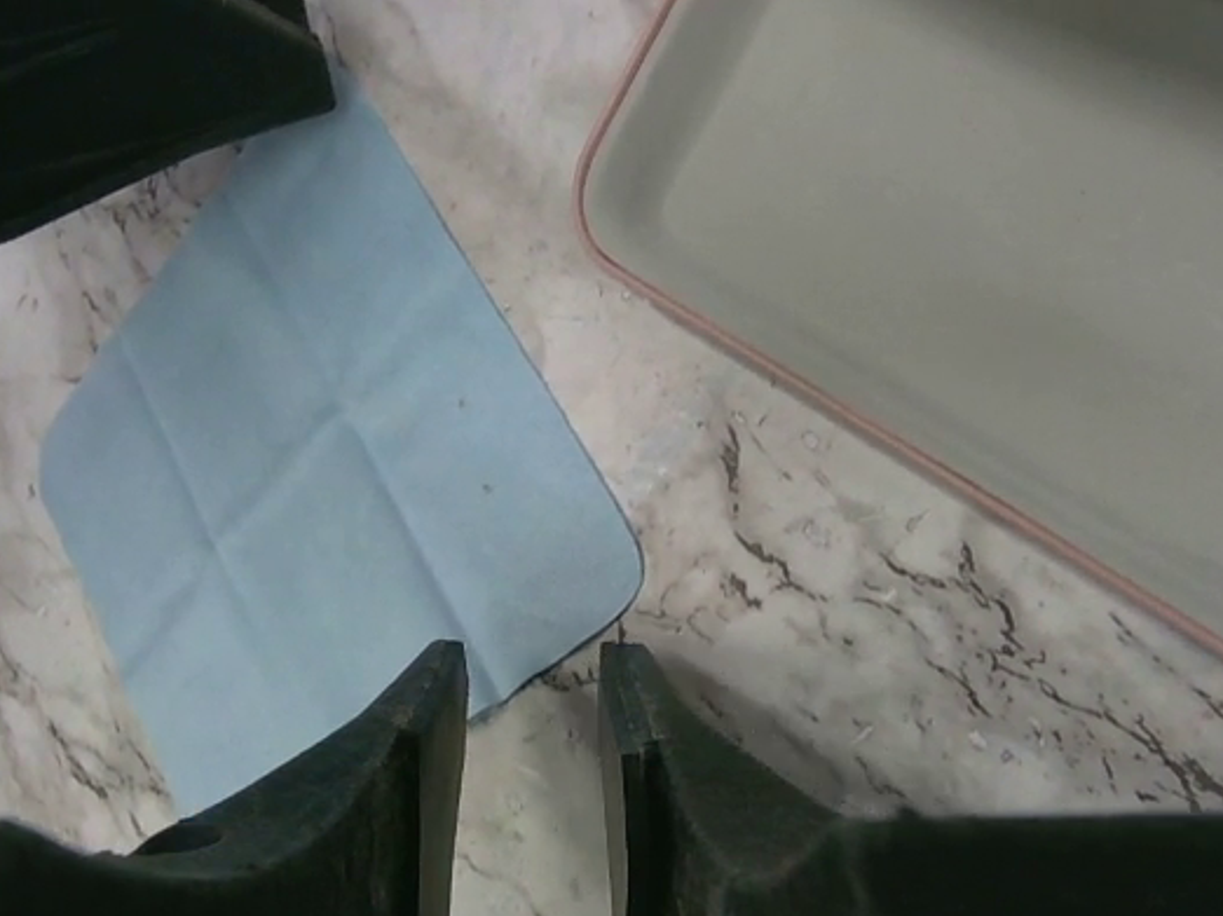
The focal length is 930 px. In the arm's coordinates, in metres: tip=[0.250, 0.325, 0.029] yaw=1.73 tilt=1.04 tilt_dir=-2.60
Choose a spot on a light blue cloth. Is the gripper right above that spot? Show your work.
Light blue cloth: at (317, 469)
Spot straight below the gripper: (576, 653)
Offset right in the image ~ -0.062 m
Offset up in the image ~ 0.036 m
Image right, in the arm's axes = (cos(yaw), sin(yaw)) = (cos(1.73), sin(1.73)) = (-0.159, 0.987)
Image up, in the arm's axes = (-sin(yaw), cos(yaw)) = (-0.987, -0.159)
Move = offset right * image right + offset up * image up = -0.062 * (-0.159, 0.987) + 0.036 * (-0.987, -0.159) = (-0.026, -0.067) m
New position = tip + move = (0.250, 0.325) + (-0.026, -0.067) = (0.224, 0.258) m
Distance to move = sqrt((-0.026)**2 + (-0.067)**2) = 0.072 m
Lined up (within 0.02 m)? 0.072 >= 0.02, so no
